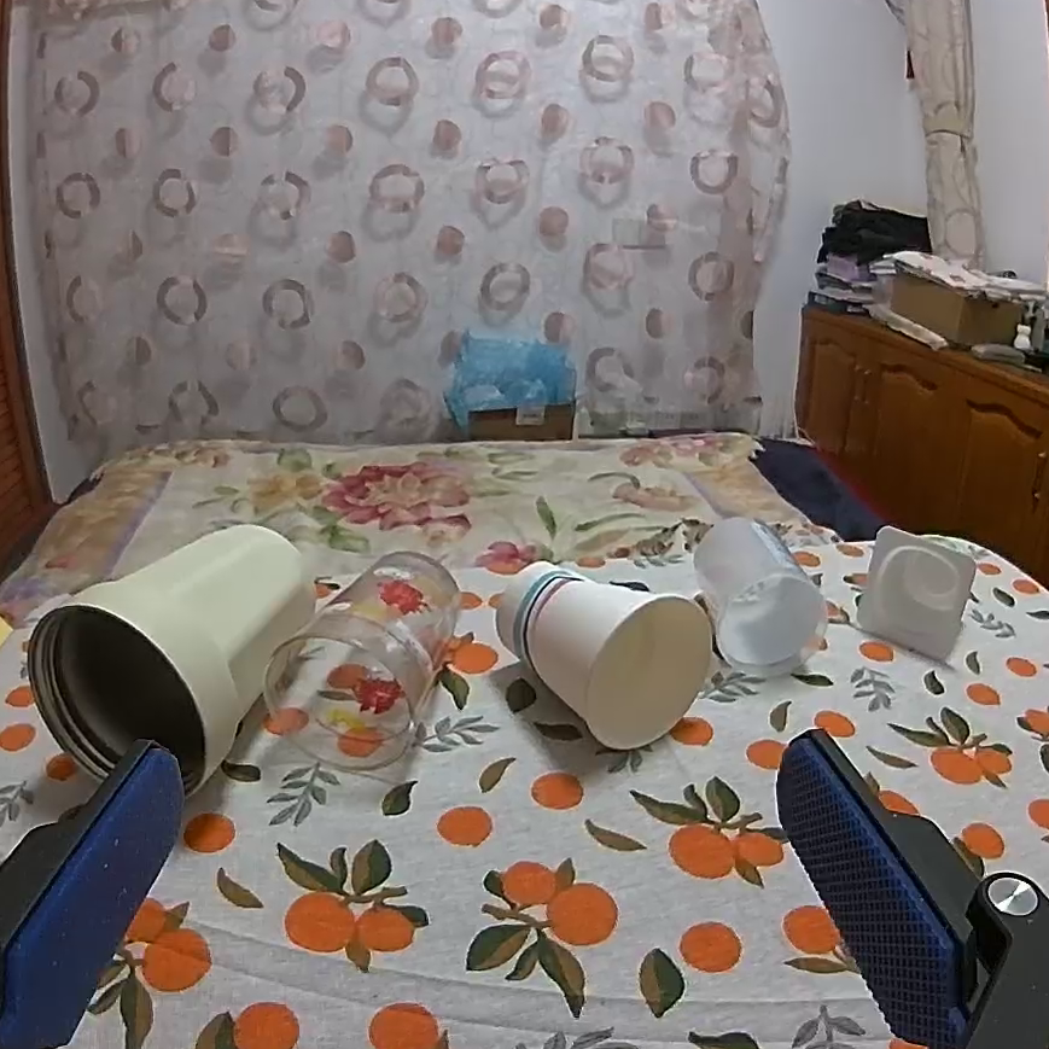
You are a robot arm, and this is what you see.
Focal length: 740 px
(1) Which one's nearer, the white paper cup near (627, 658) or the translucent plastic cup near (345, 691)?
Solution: the white paper cup
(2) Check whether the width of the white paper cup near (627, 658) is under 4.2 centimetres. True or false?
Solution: false
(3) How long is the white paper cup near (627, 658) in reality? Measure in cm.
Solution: 9.5 centimetres
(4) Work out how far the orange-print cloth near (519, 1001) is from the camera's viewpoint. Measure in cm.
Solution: 19.9 centimetres
